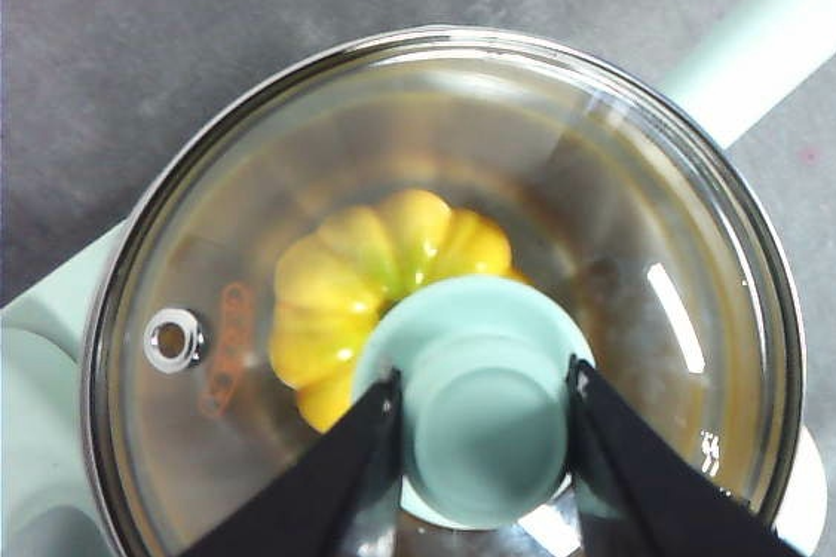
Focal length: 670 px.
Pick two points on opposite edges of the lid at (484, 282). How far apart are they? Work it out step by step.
Physical size ≈ 15.5 cm
Edge pixels: (95, 315), (782, 258)
Apparent size = sqrt((782 - 95)^2 + (315 - 258)^2) = 689 px
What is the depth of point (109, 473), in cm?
14.4
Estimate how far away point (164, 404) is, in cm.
15.0
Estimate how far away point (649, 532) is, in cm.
7.5
